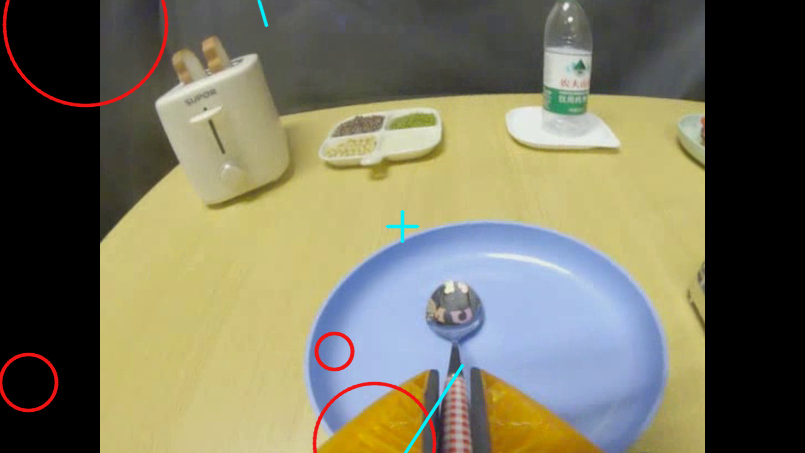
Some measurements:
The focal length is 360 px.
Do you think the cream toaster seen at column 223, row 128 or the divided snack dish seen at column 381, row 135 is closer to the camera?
cream toaster

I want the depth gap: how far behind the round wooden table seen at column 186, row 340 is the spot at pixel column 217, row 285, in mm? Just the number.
50

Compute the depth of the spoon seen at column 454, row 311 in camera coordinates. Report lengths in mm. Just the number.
214

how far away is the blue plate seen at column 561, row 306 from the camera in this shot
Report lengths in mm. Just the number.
217

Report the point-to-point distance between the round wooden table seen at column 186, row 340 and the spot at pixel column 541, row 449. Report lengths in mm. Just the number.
280

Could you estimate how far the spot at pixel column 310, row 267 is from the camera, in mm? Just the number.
298

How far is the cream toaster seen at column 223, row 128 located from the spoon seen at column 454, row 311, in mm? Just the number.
327

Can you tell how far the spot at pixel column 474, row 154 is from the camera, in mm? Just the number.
430

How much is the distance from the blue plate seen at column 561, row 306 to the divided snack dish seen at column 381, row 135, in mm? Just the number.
342

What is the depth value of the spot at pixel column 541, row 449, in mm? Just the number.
76

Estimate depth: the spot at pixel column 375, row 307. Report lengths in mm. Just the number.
240

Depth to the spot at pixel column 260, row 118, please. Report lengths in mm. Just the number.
384

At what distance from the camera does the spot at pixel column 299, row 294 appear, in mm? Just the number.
274

